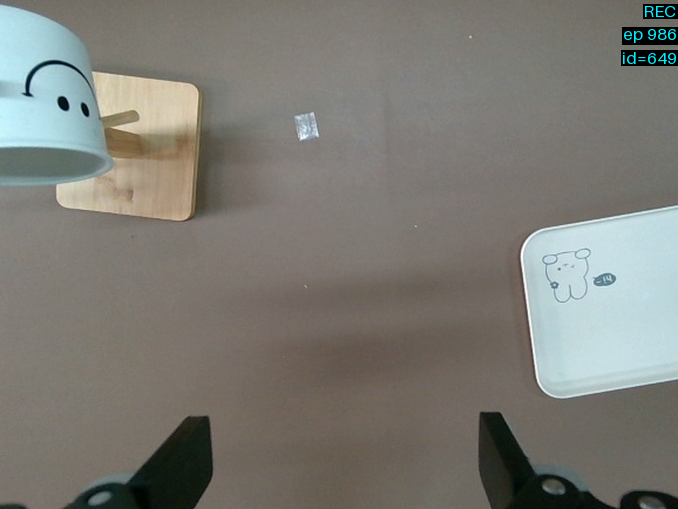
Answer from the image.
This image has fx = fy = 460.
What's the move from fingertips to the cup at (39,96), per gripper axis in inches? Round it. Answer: Left by 7 in, then up by 6 in, then forward by 4 in.
